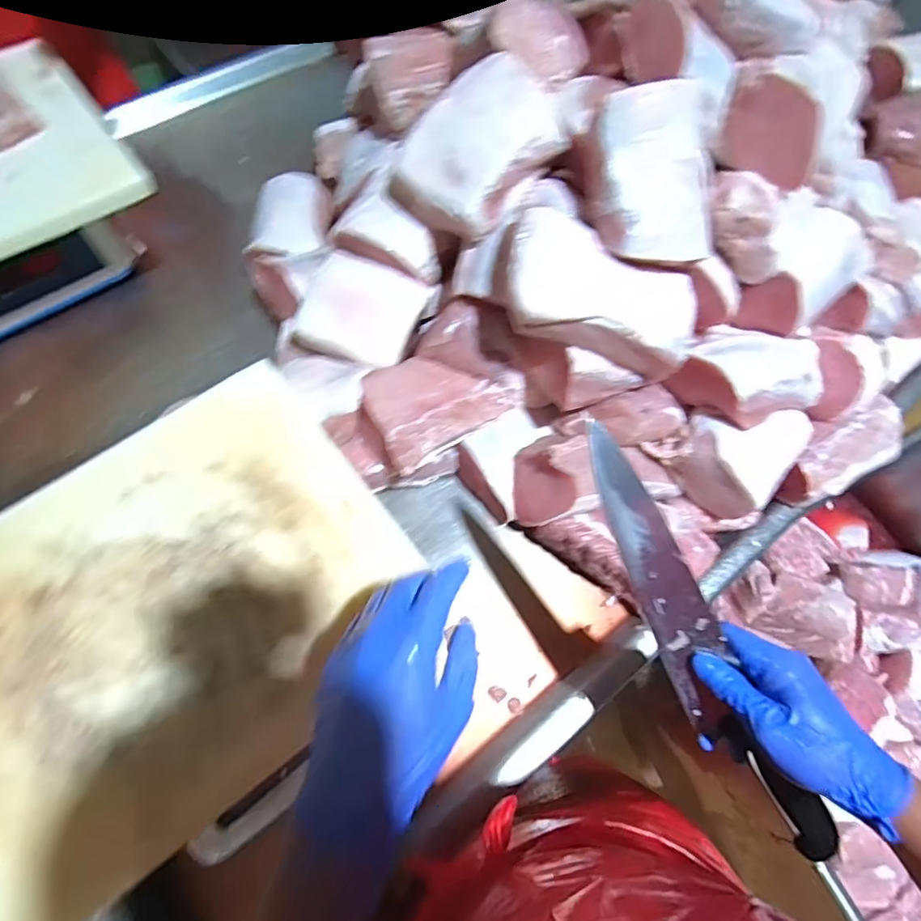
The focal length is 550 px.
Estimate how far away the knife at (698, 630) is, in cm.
40.5
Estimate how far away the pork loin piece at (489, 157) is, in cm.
57.9
